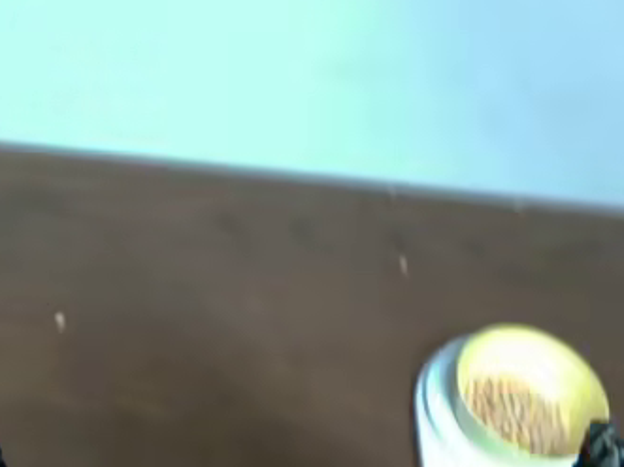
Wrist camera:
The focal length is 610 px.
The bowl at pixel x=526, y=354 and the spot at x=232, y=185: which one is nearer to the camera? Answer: the bowl at pixel x=526, y=354
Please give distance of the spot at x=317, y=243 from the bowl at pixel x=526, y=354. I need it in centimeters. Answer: 25.9 cm
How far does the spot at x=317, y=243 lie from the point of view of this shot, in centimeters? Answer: 68.7 cm
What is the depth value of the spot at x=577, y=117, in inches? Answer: 28.4 in
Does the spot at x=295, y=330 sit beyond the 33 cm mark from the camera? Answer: yes
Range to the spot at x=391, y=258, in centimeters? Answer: 68.5 cm
